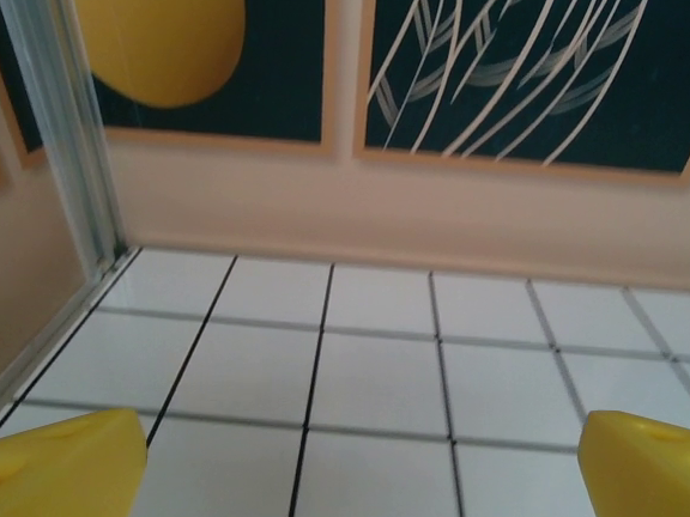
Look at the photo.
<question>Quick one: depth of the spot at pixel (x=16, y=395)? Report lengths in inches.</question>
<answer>Around 13.2 inches</answer>
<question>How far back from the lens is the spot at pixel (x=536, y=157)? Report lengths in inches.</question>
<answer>Around 17.7 inches</answer>
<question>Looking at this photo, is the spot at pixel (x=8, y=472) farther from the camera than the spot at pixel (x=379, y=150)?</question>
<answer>Nope</answer>
